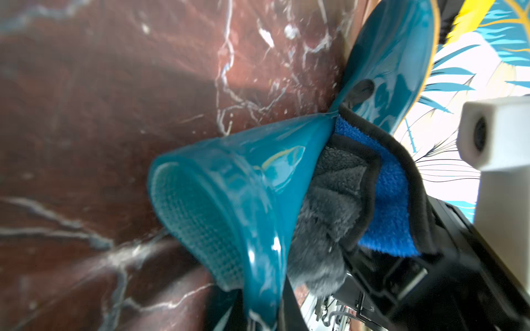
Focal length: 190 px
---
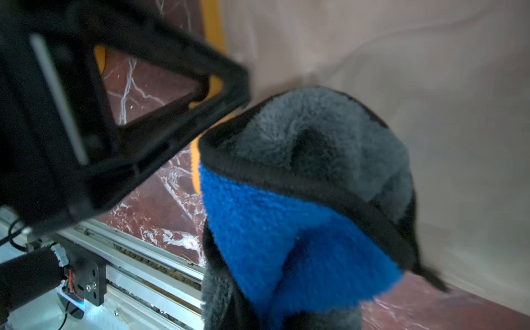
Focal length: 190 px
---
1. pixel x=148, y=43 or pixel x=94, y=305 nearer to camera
pixel x=148, y=43
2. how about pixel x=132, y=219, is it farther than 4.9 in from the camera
yep
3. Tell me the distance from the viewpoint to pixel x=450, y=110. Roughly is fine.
4 in
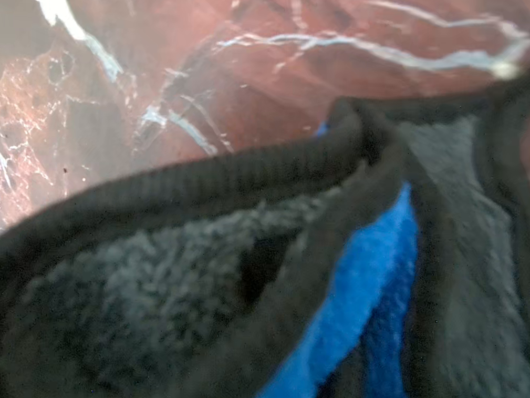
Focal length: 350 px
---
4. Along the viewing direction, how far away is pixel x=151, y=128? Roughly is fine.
6 in
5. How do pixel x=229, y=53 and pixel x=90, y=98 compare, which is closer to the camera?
pixel x=229, y=53
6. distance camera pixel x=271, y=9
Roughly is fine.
4 in
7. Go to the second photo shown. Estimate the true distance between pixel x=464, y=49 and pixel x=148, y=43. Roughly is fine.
6 in
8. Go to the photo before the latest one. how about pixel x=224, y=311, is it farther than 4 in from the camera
nope
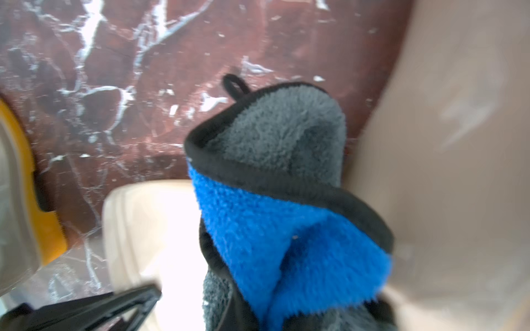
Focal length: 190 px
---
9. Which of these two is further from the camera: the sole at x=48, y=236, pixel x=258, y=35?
the sole at x=48, y=236
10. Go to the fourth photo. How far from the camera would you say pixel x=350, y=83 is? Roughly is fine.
5 in
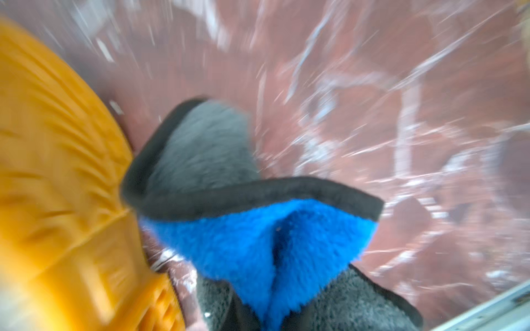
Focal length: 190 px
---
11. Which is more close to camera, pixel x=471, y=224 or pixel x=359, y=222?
pixel x=359, y=222
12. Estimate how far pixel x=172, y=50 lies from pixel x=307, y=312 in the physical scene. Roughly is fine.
7 in
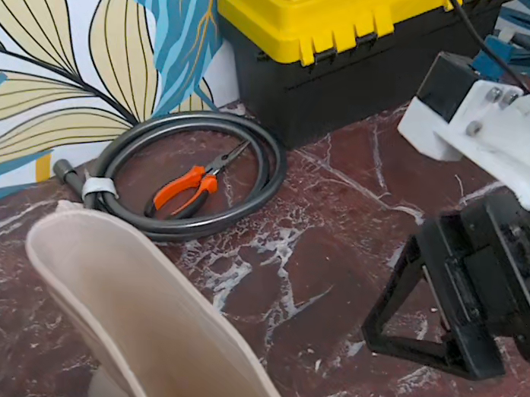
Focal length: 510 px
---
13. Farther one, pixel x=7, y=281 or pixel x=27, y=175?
pixel x=27, y=175
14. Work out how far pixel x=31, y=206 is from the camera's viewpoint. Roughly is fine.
24 in
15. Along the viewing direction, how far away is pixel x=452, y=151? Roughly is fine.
11 in
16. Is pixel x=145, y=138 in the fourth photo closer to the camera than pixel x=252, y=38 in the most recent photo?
yep
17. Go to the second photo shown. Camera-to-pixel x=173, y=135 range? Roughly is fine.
3 in
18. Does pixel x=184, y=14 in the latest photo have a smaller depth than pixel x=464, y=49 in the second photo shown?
nope
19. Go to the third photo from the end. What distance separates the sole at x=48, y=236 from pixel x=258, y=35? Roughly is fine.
14 in
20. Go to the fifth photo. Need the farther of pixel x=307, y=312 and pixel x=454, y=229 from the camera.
pixel x=454, y=229
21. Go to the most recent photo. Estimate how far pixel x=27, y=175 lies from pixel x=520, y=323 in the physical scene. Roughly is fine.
23 in
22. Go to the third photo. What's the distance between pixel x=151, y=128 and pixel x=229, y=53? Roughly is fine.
2 in
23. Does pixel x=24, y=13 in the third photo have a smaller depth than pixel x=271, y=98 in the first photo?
nope
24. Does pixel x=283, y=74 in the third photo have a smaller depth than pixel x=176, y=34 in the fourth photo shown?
yep
